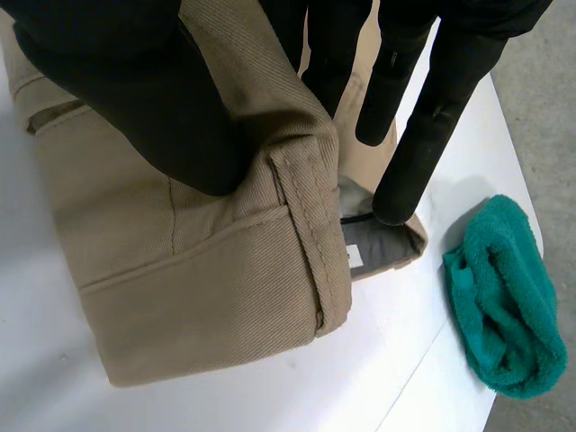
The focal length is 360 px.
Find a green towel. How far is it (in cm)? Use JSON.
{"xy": [503, 316], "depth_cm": 34.1}
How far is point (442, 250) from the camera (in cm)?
37.2
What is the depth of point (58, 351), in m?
0.143
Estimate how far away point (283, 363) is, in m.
0.215
